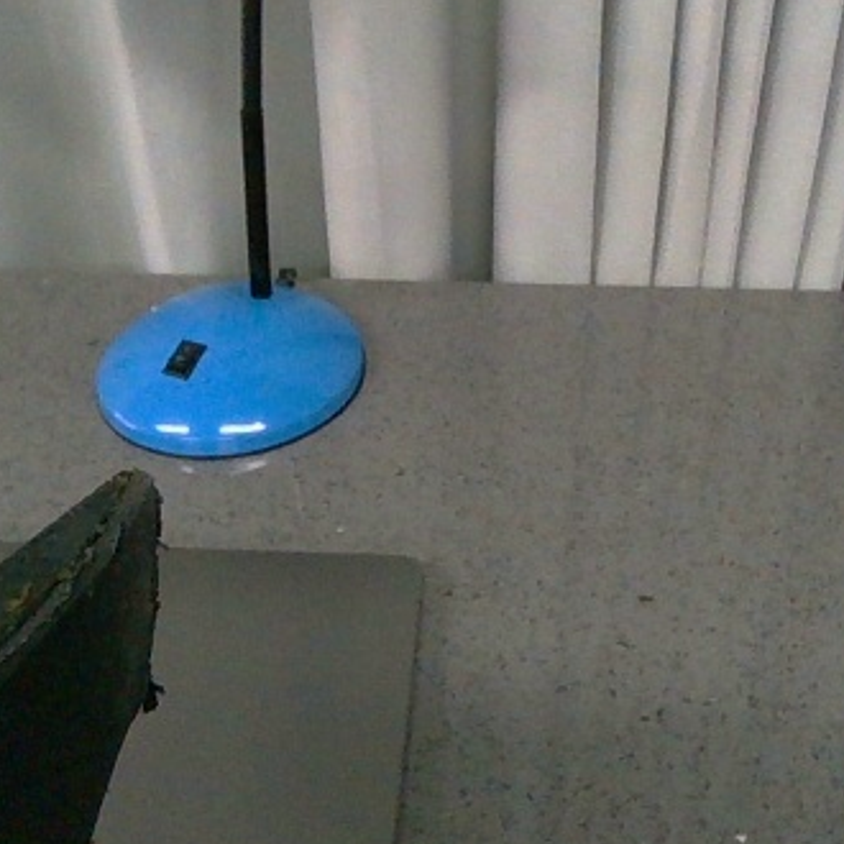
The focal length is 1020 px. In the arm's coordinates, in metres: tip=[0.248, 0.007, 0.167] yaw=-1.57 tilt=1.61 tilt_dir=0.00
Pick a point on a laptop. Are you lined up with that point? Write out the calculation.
Laptop: at (259, 694)
Where the gripper would land, going straight down: below the picture
Gap right in the picture ≈ -0.092 m
Gap up in the picture ≈ 0.176 m
Picture right, in the arm's axes = (cos(yaw), sin(yaw)) = (cos(-1.57), sin(-1.57)) = (0.001, -1.000)
Picture up, in the arm's axes = (-sin(yaw), cos(yaw)) = (1.000, 0.001)
Move = gap right * picture right + gap up * picture up = -0.092 * (0.001, -1.000) + 0.176 * (1.000, 0.001) = (0.176, 0.092) m
Target = tip + move = (0.248, 0.007) + (0.176, 0.092) = (0.424, 0.099) m
Distance to move = sqrt(0.176^2 + 0.092^2) = 0.199 m
Lined up (within 0.02 m)? 0.199 >= 0.02, so no
